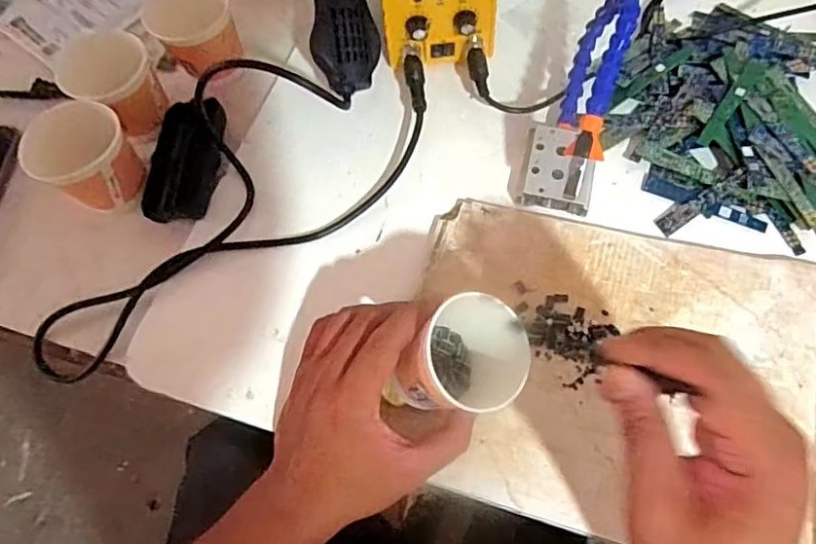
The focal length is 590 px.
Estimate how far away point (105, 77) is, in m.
0.458
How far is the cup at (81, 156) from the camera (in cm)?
46.2
